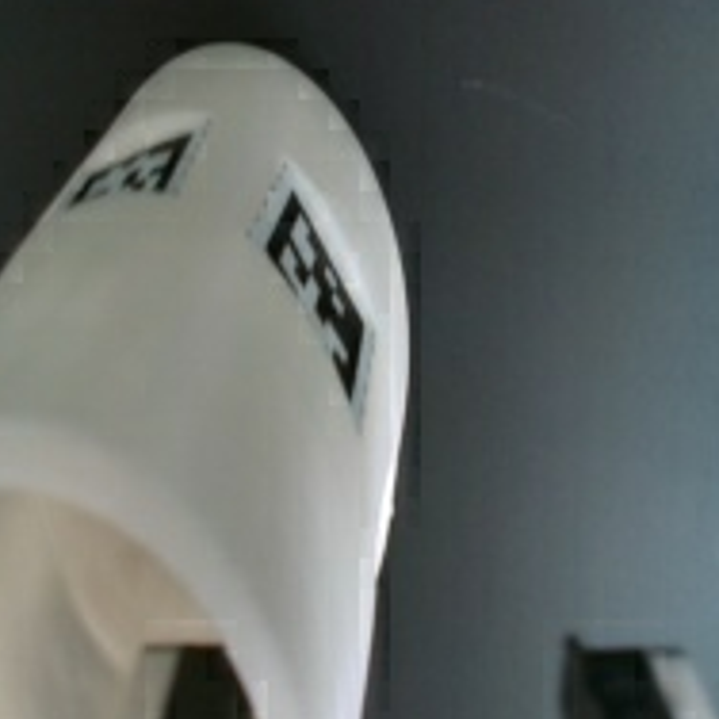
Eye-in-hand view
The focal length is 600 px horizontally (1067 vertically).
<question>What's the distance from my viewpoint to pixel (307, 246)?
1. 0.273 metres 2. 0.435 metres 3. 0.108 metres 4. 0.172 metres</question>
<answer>3</answer>
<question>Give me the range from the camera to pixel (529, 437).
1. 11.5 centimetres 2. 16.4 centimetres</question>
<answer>2</answer>
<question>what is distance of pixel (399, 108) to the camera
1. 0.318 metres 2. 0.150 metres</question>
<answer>2</answer>
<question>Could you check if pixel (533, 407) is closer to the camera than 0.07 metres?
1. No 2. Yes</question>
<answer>1</answer>
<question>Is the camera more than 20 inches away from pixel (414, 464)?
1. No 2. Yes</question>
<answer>1</answer>
